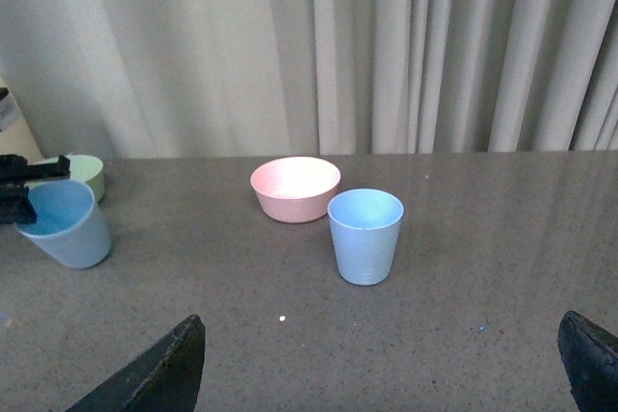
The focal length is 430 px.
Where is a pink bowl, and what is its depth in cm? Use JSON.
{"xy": [295, 188], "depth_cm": 62.0}
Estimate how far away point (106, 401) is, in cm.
7.0
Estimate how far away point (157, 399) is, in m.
0.08
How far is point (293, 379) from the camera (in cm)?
35.7
